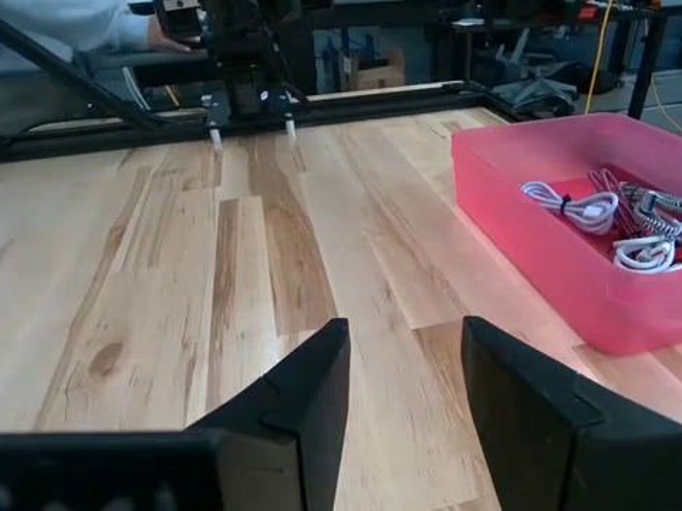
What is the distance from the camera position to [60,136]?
2.243 feet

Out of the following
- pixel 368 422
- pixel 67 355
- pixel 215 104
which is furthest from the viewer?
pixel 215 104

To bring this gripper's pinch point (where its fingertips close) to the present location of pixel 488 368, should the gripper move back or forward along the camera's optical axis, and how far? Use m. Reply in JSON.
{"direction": "back", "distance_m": 0.023}

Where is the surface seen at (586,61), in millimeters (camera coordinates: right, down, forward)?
(1891, -1497, 3443)

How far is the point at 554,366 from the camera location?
7.6cm

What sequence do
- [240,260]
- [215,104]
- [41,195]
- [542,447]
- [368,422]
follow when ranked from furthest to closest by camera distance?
[215,104], [41,195], [240,260], [368,422], [542,447]

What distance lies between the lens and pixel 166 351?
31.1 cm

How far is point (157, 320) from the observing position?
1.111 ft

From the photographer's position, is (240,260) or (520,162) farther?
(520,162)

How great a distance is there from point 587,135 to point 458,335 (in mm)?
301

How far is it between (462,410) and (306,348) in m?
0.19

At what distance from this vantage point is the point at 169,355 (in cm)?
30.8

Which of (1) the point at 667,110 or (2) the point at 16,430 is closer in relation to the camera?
(2) the point at 16,430

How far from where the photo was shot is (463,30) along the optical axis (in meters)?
2.18

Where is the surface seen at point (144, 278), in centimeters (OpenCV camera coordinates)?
(-15.9, 1.9, 38.4)

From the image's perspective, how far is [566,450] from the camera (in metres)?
0.06

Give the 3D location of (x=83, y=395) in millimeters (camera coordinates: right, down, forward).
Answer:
(-155, 84, 284)

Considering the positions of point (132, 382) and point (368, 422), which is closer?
point (368, 422)

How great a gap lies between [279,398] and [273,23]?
1.632 ft

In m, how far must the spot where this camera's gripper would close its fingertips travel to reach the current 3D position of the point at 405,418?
0.16

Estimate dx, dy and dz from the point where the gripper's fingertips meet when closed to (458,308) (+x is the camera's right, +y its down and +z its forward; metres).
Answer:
(0.067, 0.019, 0.218)

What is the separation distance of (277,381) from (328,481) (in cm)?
2.1

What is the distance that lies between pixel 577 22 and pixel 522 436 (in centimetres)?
273.4

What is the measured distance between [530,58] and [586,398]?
4.04 metres

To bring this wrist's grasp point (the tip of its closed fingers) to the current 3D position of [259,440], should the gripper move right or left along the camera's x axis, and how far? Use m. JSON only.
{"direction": "left", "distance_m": 0.025}

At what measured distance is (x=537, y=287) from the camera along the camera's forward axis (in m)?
0.33

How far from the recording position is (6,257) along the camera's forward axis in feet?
1.41
